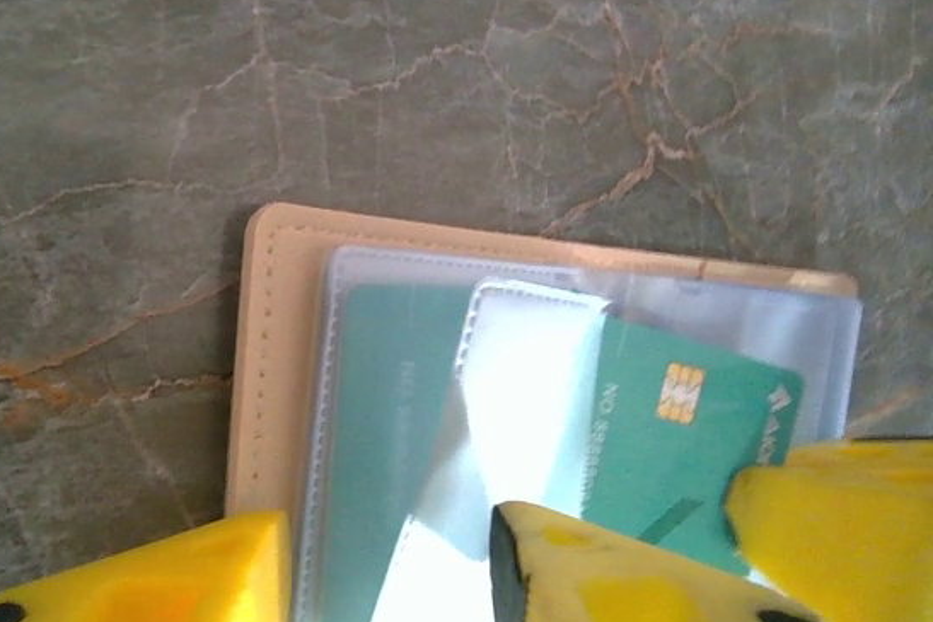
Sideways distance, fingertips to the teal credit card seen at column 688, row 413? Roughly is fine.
right 6 cm

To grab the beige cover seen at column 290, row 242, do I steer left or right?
left

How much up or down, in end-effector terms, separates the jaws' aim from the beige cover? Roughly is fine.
up 3 cm

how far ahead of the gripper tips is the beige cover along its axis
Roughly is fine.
around 3 cm

